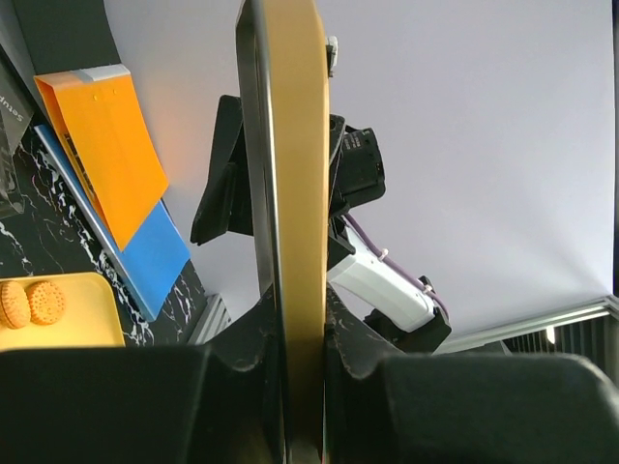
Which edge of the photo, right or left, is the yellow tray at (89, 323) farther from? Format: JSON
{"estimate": "right"}
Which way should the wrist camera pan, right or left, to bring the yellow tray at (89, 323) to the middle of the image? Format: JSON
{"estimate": "left"}
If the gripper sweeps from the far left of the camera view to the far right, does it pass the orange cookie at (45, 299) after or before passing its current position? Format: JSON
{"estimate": "before"}
